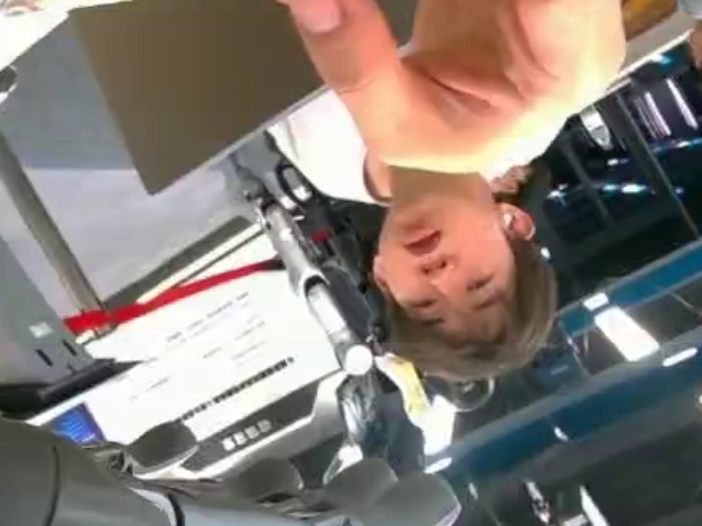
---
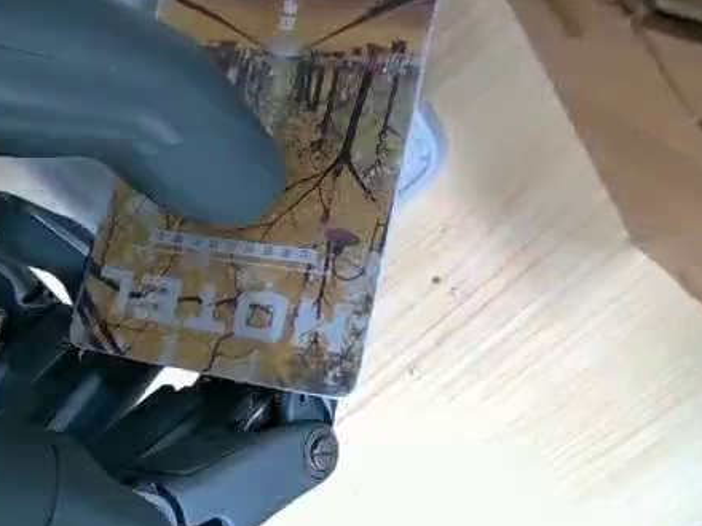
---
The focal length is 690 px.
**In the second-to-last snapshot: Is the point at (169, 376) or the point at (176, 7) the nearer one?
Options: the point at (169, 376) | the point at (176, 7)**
the point at (176, 7)

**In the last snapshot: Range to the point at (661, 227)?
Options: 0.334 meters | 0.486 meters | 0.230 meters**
0.230 meters

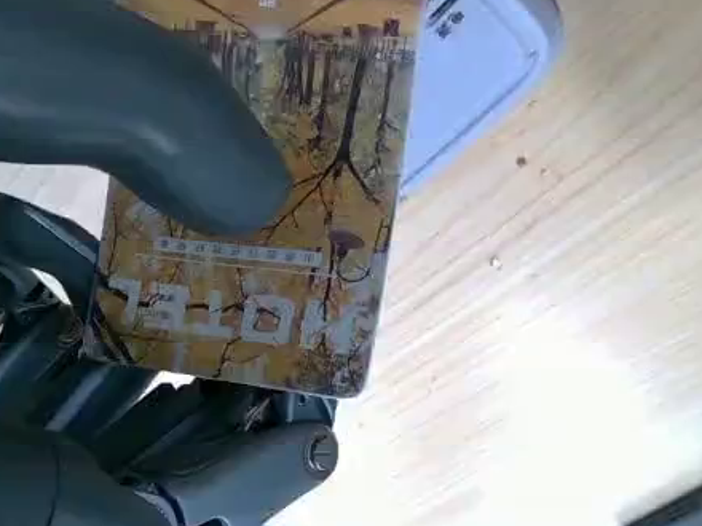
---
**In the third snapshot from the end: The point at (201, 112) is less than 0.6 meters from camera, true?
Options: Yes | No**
Yes

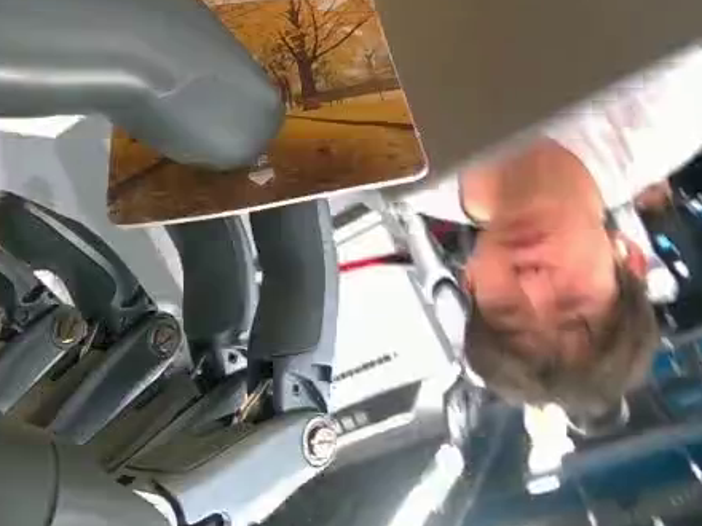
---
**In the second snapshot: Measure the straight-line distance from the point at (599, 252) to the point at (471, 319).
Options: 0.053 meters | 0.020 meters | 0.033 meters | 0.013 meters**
0.053 meters

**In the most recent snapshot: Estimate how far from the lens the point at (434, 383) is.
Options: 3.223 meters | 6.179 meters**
6.179 meters

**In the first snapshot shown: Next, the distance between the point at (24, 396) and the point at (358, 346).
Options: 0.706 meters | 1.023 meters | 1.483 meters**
1.023 meters

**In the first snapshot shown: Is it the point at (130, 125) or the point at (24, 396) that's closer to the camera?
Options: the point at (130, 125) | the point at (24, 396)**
the point at (130, 125)

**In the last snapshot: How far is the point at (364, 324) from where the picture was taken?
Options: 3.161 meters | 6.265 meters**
6.265 meters

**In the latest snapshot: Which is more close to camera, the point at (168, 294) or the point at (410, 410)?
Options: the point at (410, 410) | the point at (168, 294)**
the point at (168, 294)

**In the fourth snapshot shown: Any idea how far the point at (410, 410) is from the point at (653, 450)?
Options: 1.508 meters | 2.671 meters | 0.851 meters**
2.671 meters

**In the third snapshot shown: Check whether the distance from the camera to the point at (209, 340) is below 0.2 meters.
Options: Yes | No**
Yes

